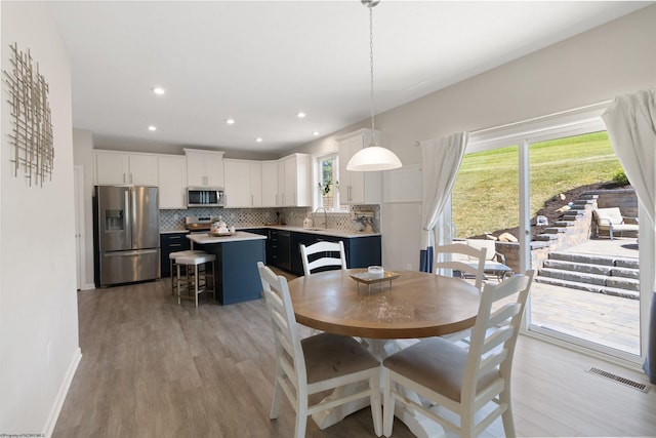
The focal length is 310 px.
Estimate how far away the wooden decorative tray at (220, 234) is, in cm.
439.1
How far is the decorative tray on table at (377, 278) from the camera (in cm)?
197.0
